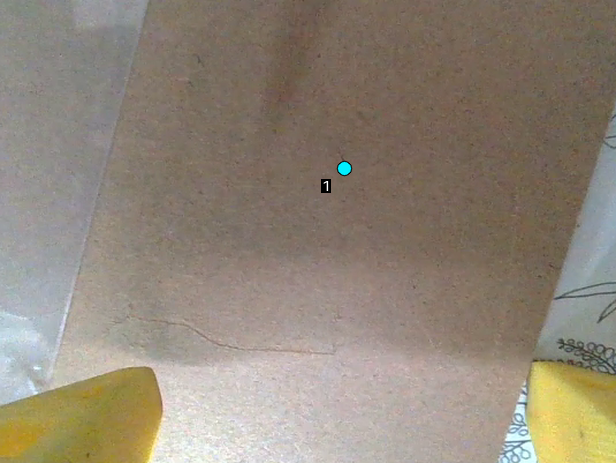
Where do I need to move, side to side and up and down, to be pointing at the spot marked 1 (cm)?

right by 0.0; up by 4.4

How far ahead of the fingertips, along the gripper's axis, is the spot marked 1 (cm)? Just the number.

1.0

